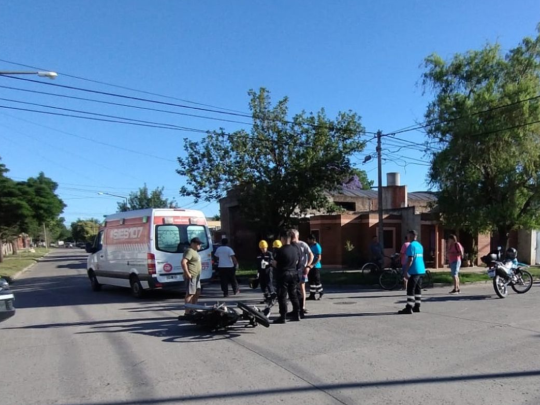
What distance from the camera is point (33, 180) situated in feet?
92.9

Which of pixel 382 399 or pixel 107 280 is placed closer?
pixel 382 399

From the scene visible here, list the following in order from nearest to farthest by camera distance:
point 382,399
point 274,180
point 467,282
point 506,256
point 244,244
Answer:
point 382,399 → point 506,256 → point 467,282 → point 274,180 → point 244,244

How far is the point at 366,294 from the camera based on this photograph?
40.5 feet

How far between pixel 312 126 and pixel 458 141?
5.88 m

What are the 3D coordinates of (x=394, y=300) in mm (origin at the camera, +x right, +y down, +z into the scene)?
(3263, 2568, 10946)

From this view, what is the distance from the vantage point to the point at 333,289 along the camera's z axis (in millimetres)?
14213

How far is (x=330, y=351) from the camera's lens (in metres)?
5.93

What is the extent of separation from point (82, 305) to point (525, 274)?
12264mm

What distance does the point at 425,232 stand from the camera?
21631 mm

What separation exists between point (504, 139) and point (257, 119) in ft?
31.0

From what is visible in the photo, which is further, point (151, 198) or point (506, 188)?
point (151, 198)

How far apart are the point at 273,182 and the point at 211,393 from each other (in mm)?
13562

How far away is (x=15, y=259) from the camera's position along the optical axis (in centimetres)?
4054

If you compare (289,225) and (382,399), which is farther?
(289,225)

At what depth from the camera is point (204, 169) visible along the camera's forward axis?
1822 cm

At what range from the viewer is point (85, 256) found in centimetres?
4835

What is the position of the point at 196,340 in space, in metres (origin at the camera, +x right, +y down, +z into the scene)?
(-1.17, 2.21, 6.77)

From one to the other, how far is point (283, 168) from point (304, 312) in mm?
10384

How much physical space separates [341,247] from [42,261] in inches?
1187

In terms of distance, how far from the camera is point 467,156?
15.1 metres

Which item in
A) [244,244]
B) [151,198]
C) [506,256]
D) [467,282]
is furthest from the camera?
[151,198]

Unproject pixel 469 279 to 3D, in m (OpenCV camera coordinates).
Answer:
(7.26, 2.82, 15.20)
